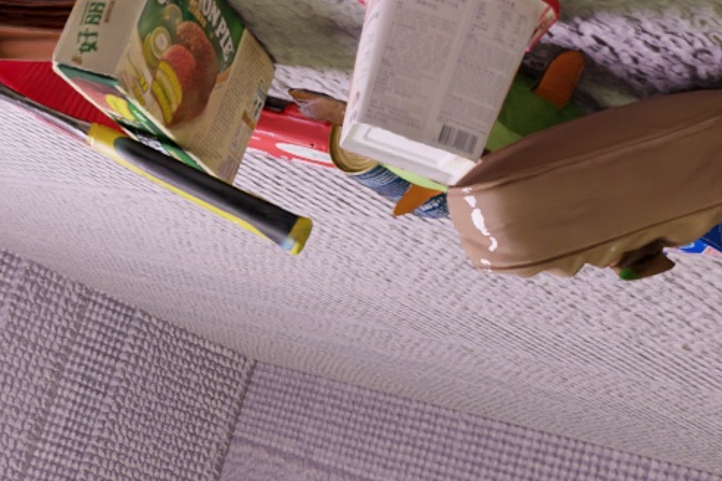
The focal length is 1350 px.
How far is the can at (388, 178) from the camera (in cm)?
113.1
